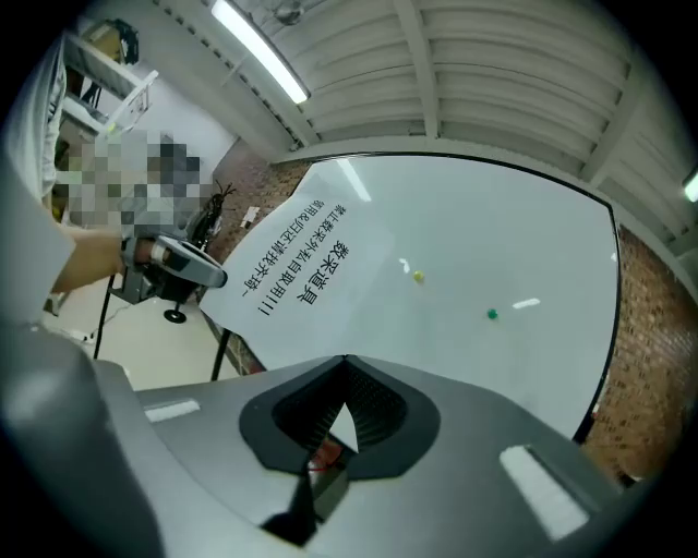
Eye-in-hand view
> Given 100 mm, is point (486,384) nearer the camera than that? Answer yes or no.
No
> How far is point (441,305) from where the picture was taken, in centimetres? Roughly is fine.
~31 cm
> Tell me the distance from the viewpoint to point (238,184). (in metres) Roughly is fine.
~2.52 m
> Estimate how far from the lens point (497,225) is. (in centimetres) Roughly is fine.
~29 cm
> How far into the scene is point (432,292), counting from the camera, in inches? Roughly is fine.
~13 in
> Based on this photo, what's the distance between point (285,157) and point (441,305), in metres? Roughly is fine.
~2.72 m
